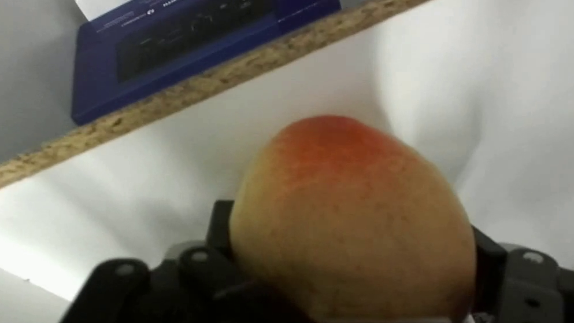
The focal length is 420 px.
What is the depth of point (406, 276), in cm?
11.0
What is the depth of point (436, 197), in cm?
12.1
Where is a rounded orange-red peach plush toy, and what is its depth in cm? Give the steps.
Location: (349, 195)
Edge pixels: (229, 219), (468, 219)
Apparent size = 468 - 229 = 239 px
True size ≈ 7.0 cm
Distance from the camera = focal length · true size / apparent size = 420 · 7.0 / 239 = 12.3 cm
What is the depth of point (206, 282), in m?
0.10
